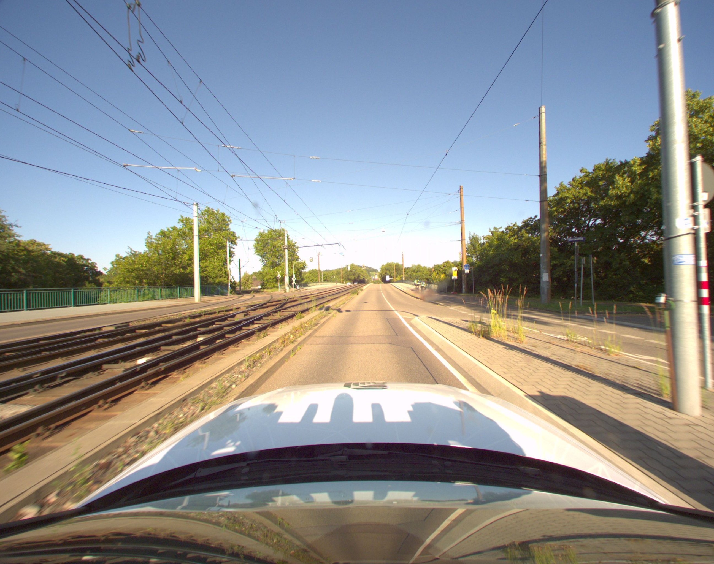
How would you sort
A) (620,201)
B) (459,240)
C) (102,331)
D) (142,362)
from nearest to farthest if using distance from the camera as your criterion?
(142,362), (102,331), (620,201), (459,240)

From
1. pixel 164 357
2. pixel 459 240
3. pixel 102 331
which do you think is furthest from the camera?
pixel 459 240

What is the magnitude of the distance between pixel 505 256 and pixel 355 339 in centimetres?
1866

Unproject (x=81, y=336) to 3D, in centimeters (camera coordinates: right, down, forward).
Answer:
(-868, 171, 825)

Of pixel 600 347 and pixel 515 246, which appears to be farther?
pixel 515 246

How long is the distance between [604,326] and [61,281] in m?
85.2

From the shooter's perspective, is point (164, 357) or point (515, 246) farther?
point (515, 246)

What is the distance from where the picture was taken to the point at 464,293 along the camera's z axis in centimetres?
2838

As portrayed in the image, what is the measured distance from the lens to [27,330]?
9.59 meters

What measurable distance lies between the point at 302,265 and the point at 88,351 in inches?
2392

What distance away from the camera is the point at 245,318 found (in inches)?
473

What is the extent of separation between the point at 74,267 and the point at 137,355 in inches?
3301

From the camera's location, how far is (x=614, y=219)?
18037mm

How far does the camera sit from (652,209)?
16.6 metres

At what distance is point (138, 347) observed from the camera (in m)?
6.20

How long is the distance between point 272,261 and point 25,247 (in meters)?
41.0

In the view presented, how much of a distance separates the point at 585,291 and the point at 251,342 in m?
22.9

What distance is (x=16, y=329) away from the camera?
9.86m

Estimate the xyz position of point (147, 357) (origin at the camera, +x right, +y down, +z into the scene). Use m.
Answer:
(-4.57, 1.63, 5.69)

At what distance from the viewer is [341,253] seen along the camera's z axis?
40.1 metres

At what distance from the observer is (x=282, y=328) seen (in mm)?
8329

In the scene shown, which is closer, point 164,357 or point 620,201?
point 164,357

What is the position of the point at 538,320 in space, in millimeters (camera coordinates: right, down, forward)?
(6917, 1552, 10474)
